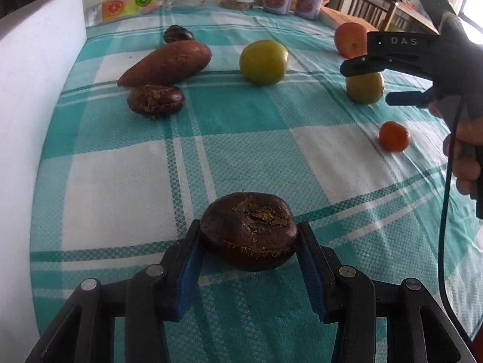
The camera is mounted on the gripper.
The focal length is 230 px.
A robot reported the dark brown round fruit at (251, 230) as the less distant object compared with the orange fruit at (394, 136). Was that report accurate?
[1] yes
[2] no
[1]
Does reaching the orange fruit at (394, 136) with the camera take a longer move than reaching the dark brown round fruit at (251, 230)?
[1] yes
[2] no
[1]
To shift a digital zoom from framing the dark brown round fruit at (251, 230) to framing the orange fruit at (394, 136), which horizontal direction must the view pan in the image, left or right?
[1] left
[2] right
[2]
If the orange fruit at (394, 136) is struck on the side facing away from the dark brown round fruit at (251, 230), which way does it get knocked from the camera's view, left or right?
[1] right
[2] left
[2]
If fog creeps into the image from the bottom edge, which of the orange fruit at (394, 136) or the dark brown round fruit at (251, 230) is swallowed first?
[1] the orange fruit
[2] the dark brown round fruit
[2]
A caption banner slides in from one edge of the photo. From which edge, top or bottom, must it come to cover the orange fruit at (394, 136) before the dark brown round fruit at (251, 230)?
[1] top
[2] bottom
[1]
